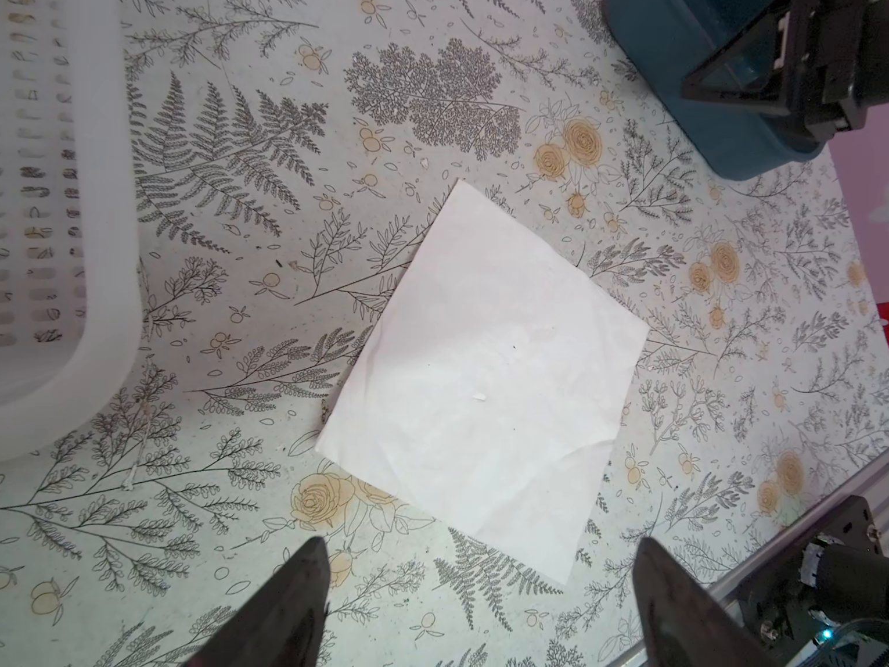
- which way vertically in the image should the gripper go to move toward the white perforated basket at (33, 212), down or up?
= up
- When the napkin at (484, 381) is moved to the white perforated basket at (33, 212), does it go right or left in the photo?
= left
- On screen, relative to the white perforated basket at (33, 212), is the napkin at (484, 381) up or down?
= down
